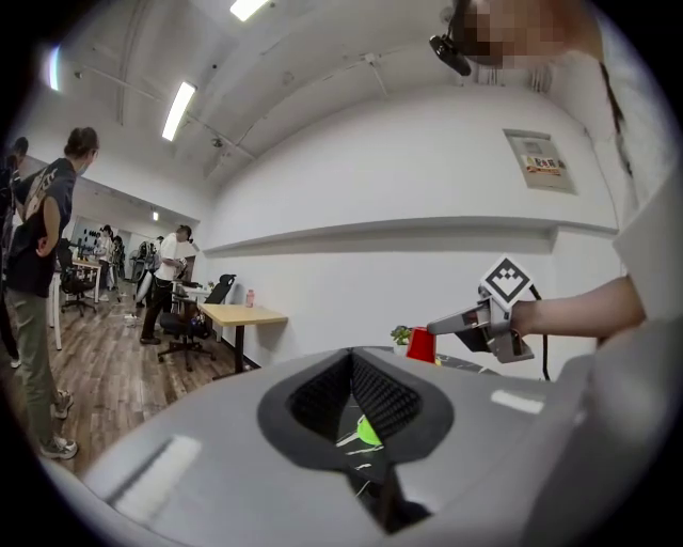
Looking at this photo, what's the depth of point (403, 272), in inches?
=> 39.4 inches
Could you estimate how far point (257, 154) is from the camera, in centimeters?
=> 218.5 centimeters
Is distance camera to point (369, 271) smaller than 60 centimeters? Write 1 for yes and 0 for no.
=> 0
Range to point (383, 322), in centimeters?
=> 100.6 centimeters
